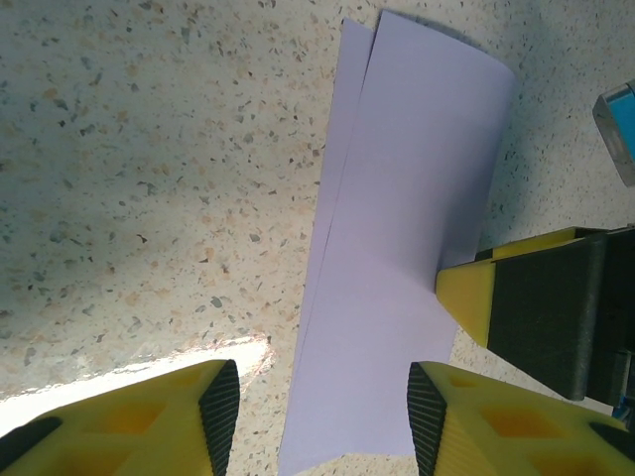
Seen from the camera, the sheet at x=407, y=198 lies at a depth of 18.8 cm.
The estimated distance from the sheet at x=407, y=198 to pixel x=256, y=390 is 11.0 cm.
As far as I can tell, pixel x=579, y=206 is 32.2 cm from the camera.
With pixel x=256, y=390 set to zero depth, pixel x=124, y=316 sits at -3.6 cm.
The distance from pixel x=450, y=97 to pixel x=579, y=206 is 20.5 cm.
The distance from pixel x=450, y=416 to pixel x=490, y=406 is 1.0 cm.
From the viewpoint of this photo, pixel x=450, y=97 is 19.4 cm away.
